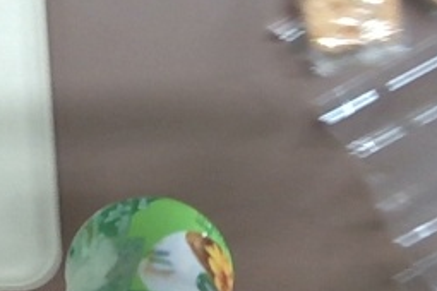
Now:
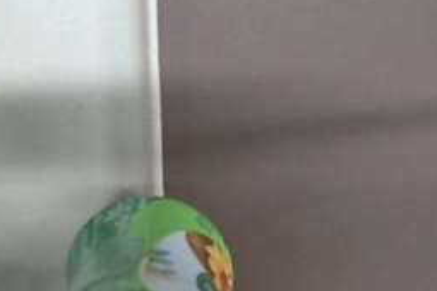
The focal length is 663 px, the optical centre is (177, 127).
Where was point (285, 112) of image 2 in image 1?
[116, 106]
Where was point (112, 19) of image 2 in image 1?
[28, 61]
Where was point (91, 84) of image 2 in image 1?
[19, 92]
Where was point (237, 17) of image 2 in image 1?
[90, 60]
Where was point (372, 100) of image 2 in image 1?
[161, 101]
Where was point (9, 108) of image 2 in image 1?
out of view
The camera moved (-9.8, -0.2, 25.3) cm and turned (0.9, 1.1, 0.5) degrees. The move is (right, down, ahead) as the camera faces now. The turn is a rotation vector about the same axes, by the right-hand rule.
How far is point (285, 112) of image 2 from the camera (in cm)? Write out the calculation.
Match in image 1: (116, 106)
Lens distortion: small
Without the rotation = (116, 106) rotated by (-0.9, -1.1, -0.5) degrees = (103, 117)
Parallax in x = 103 - 285 = -182 px
Pixels from centre = 103 - 177 = -74 px
Depth = (focal length * move right - pixels from centre * move ahead) / parallax = (663 * (-9.8) - (-74) * 25.3) / (-182) = (-6497.4 - (-1872.2)) / (-182) = -4625.2 / (-182) = 25.4 cm
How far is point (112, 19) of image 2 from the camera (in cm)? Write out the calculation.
Match in image 1: (28, 61)
Lens distortion: small
Without the rotation = (28, 61) rotated by (-0.9, -1.1, -0.5) degrees = (14, 73)
Parallax in x = 14 - 112 = -98 px
Pixels from centre = 14 - 177 = -163 px
Depth = (focal length * move right - pixels from centre * move ahead) / parallax = (663 * (-9.8) - (-163) * 25.3) / (-98) = (-6497.4 - (-4123.9)) / (-98) = -2373.5 / (-98) = 24.2 cm
